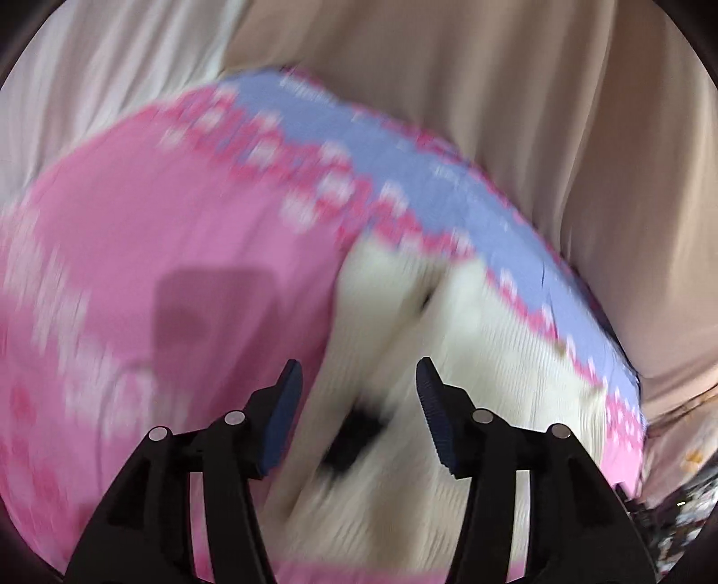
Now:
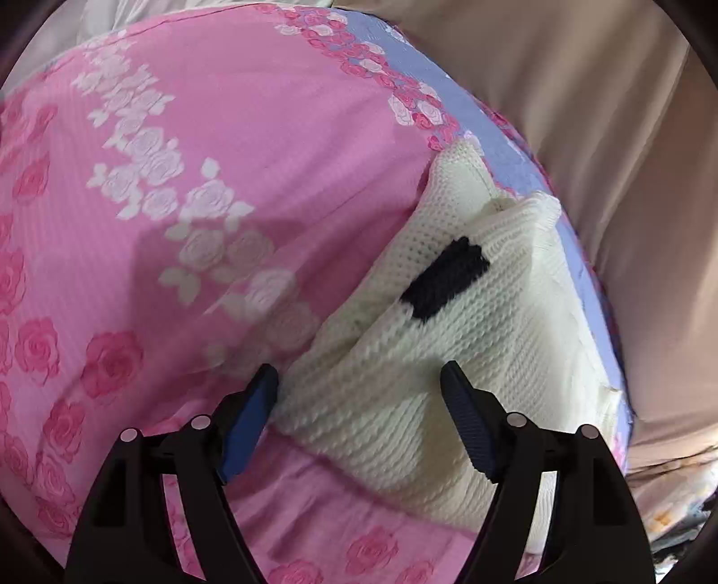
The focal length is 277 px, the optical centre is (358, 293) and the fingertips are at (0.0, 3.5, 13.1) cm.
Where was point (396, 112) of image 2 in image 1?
[293, 218]
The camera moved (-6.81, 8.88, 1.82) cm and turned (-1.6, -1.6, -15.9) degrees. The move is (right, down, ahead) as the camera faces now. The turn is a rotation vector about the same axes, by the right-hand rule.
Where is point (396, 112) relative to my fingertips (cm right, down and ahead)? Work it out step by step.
In image 1: (293, 218)
Lens distortion: too large to triangulate
Depth: about 23.4 cm
Right of the camera: about 3.9 cm
Down from the camera: about -18.3 cm
From the fingertips = (right, down, depth) - fingertips = (3.9, -18.3, 23.4) - (0.0, 3.5, 13.1) = (3.9, -21.8, 10.3) cm
Between the fingers? no
